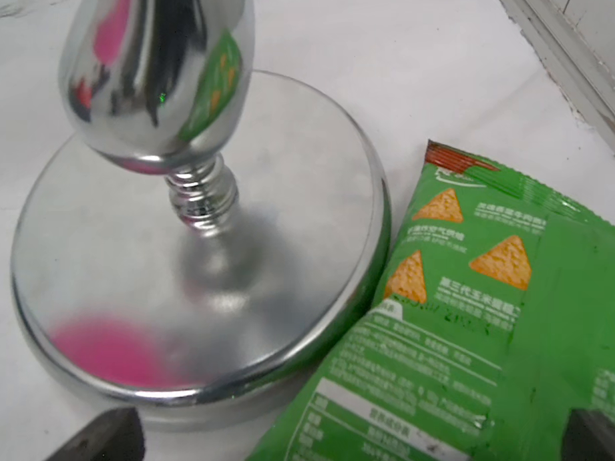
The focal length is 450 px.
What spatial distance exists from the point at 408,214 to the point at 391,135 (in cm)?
6.2

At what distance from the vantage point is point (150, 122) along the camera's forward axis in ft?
0.40

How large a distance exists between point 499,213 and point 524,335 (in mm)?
44

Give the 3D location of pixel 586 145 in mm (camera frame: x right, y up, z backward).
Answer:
(142, 40, -211)

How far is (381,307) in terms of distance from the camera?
145 mm

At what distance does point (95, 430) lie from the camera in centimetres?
9.3

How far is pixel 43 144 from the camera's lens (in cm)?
23.5

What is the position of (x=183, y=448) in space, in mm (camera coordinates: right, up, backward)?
(-40, -66, -162)

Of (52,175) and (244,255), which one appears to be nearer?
(244,255)

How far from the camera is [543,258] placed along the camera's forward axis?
0.479 feet

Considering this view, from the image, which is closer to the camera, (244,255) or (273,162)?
(244,255)

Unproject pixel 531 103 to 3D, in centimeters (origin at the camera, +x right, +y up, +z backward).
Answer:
(12.3, 6.5, -22.8)

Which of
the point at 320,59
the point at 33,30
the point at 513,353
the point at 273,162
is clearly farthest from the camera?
the point at 33,30

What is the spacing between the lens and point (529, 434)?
11.9 centimetres

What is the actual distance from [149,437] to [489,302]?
0.12m

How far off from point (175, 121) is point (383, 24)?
0.627 ft

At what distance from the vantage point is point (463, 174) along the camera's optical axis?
7.04 inches

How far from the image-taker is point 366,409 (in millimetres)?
129

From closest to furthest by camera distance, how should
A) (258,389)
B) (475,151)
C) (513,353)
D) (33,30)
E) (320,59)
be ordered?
1. (513,353)
2. (258,389)
3. (475,151)
4. (320,59)
5. (33,30)

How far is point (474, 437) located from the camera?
12.1 cm

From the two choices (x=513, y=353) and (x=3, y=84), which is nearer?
(x=513, y=353)

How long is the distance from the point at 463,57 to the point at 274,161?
0.14 metres

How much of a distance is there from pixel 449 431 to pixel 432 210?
72mm
